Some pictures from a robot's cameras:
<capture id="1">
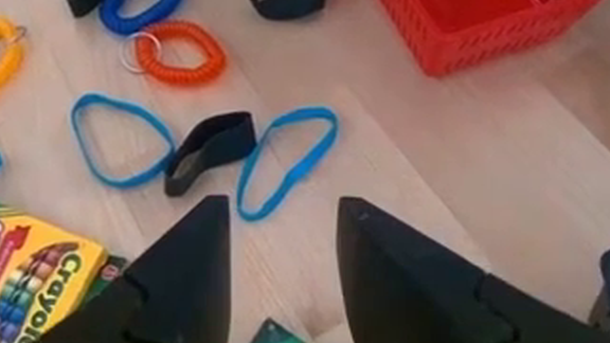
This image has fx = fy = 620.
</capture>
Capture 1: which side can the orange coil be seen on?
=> Left
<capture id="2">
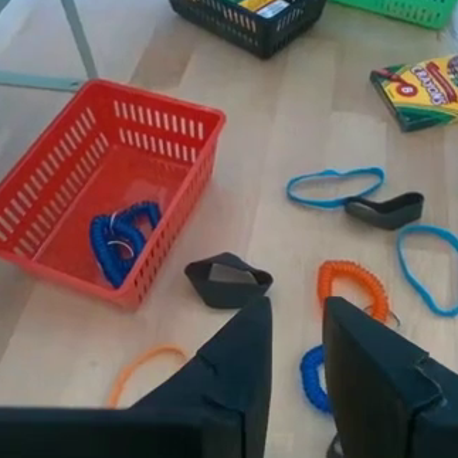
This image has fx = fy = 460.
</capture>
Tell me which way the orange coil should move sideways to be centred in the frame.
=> Left
